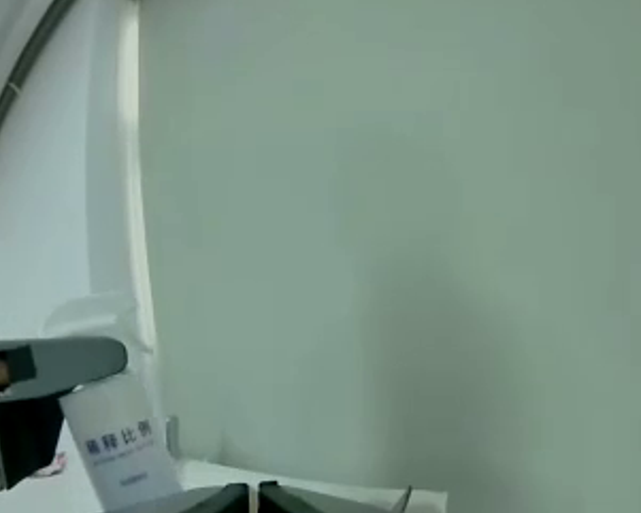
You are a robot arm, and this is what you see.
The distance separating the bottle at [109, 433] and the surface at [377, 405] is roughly 20.1 inches.
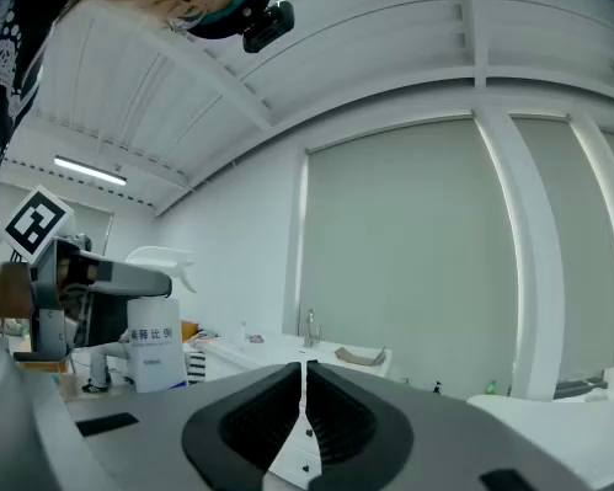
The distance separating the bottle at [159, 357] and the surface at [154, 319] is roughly 1.4 inches.
